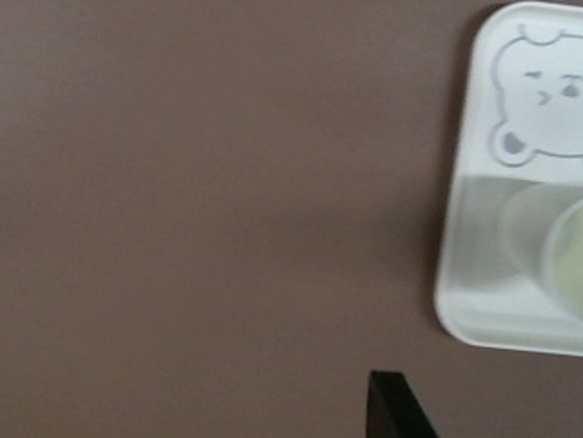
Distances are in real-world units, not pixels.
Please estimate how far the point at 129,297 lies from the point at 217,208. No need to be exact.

0.08 metres

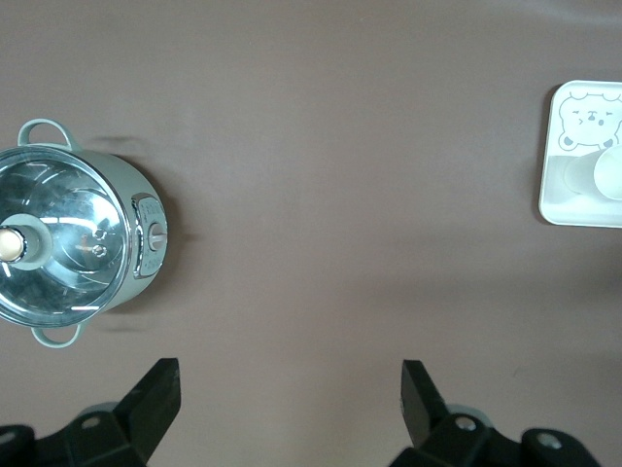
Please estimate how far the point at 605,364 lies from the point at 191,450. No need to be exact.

0.73 metres

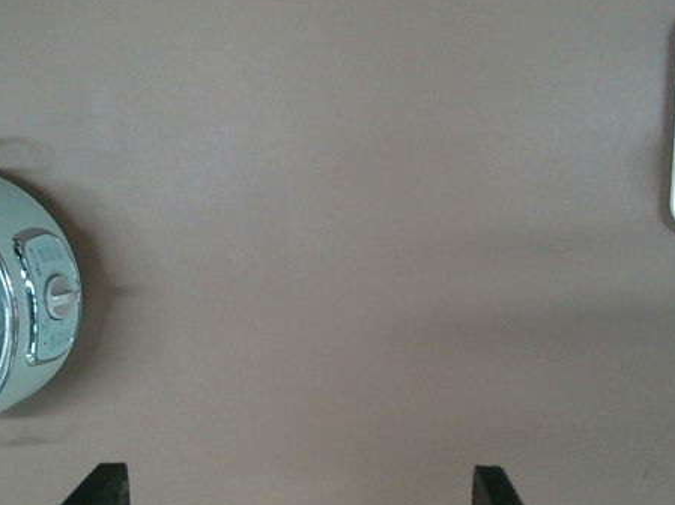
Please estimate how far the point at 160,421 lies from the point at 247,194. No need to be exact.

0.26 metres

